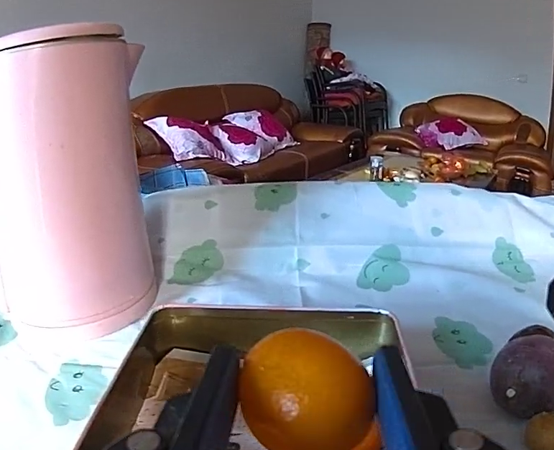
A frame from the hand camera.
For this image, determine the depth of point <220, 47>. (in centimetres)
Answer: About 344.6 centimeters.
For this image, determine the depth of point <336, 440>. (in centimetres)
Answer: About 10.0 centimeters.
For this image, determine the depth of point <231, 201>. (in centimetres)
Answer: About 45.2 centimeters.
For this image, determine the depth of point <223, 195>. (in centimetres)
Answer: About 45.9 centimeters.
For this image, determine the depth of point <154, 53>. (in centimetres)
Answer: About 289.5 centimeters.
